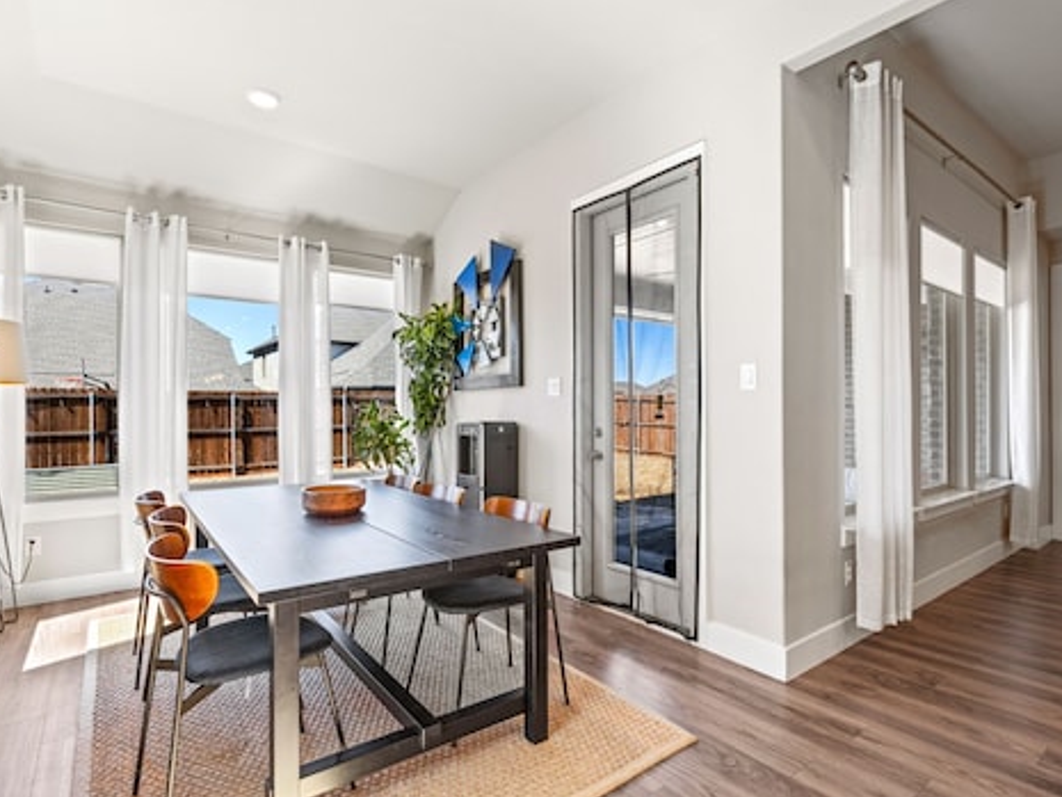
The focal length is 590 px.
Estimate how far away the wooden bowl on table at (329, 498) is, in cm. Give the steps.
Opposite edges: (301, 500), (365, 500)
Actual size ≈ 26.8 cm
Size in pixels = 365 - 301 = 64 px
Distance from the camera = focal length × actual size / size in pixels = 590 × 26.8 / 64 = 247.1 cm
